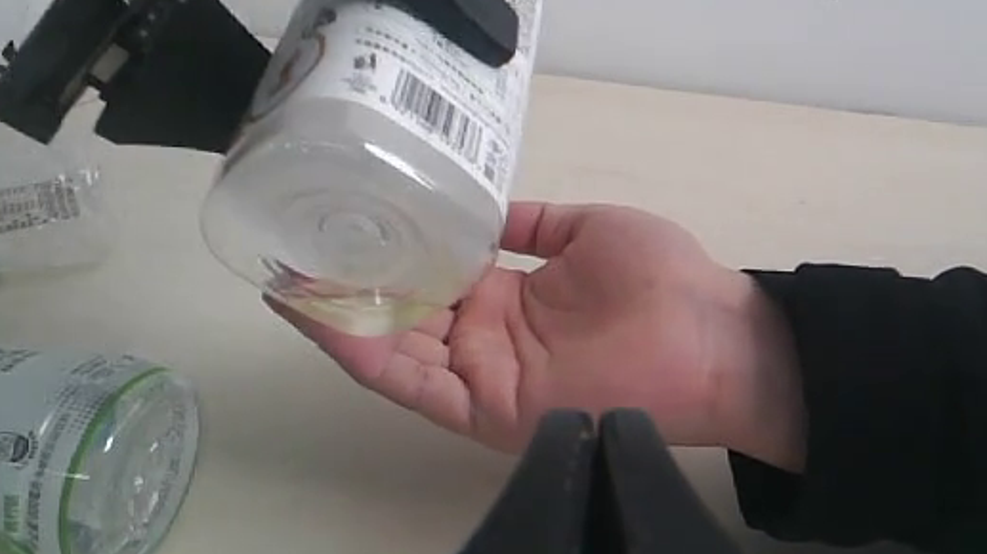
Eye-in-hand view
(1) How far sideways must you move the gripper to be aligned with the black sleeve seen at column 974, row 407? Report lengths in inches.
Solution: Right: 4.2 in.
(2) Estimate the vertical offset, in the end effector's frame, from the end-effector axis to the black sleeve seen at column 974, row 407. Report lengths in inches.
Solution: Down: 2.7 in.
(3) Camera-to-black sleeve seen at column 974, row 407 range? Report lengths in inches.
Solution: About 10.4 in.
